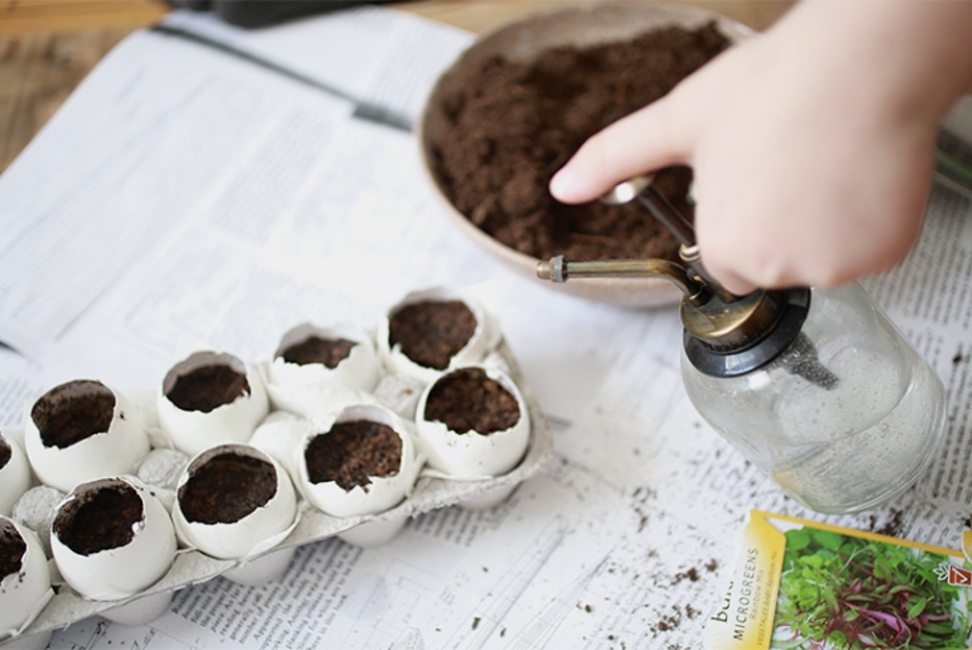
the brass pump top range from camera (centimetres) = 37.0
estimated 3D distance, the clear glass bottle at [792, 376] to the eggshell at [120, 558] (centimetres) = 24.0
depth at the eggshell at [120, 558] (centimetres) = 39.4
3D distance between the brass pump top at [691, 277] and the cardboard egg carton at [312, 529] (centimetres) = 16.9
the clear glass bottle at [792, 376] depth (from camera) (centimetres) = 38.8
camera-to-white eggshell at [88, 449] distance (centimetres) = 41.7
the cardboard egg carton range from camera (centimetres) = 42.4
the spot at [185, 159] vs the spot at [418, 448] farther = spot at [185, 159]
